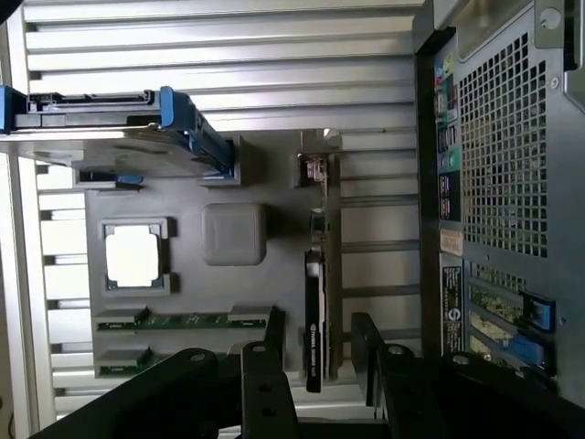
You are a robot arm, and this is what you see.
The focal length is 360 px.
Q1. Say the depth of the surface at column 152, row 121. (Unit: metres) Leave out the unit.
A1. 0.152

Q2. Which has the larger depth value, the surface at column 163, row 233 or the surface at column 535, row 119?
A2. surface at column 163, row 233

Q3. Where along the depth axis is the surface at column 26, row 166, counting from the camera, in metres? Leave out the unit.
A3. 0.314

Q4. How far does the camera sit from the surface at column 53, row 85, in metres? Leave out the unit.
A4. 0.312

